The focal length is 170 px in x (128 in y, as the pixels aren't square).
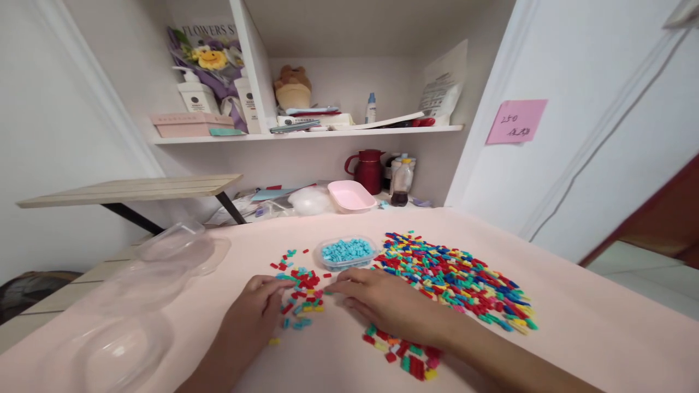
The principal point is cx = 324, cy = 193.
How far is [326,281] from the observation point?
326 millimetres

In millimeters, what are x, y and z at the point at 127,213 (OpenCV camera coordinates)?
(-539, 73, 472)

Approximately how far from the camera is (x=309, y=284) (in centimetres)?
31.7

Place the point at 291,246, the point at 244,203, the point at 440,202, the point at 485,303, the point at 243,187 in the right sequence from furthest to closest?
the point at 243,187
the point at 244,203
the point at 440,202
the point at 291,246
the point at 485,303

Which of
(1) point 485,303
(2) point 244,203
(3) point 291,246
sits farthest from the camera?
(2) point 244,203

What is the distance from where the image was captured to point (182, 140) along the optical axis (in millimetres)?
456

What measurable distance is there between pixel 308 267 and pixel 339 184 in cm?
41.4

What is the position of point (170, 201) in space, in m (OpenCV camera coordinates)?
(-0.466, 0.034, 0.521)

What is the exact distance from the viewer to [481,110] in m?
0.449

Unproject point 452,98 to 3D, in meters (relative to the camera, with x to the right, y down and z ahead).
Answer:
(0.347, -0.340, 0.469)

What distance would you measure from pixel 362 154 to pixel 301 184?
37.2 centimetres

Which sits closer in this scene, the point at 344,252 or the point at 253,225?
the point at 344,252

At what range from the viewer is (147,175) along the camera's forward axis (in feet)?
1.501

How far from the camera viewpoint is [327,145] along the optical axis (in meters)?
0.895

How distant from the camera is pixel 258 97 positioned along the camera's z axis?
0.410 meters

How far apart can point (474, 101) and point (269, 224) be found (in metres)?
0.711

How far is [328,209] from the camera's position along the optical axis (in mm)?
641

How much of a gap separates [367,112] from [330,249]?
64.0 centimetres

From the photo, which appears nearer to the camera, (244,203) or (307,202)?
(307,202)

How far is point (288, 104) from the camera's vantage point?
60.3 centimetres

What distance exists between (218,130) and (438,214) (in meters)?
0.721

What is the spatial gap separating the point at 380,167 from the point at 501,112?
40.9 centimetres

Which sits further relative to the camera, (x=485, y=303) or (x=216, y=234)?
(x=216, y=234)
